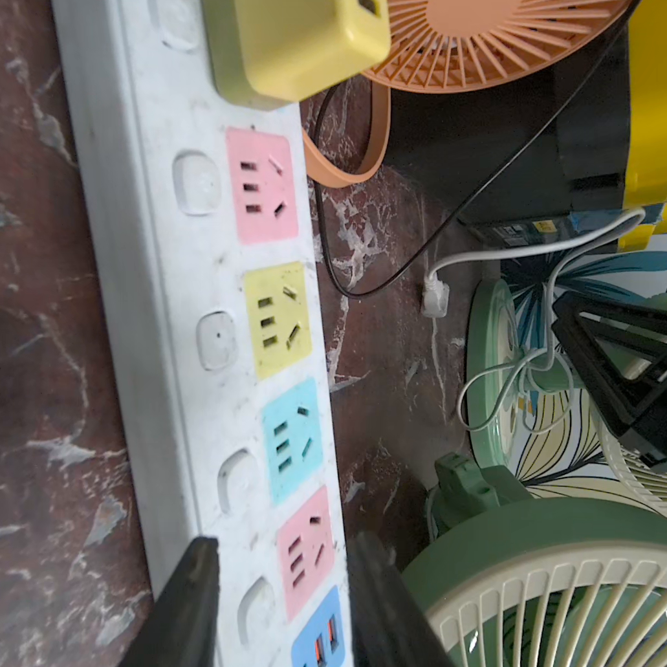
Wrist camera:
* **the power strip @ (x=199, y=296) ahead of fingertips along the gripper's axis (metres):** 0.049
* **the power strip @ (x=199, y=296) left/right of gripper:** left
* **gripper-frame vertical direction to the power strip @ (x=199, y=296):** up
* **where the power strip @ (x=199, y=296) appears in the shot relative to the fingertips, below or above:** above
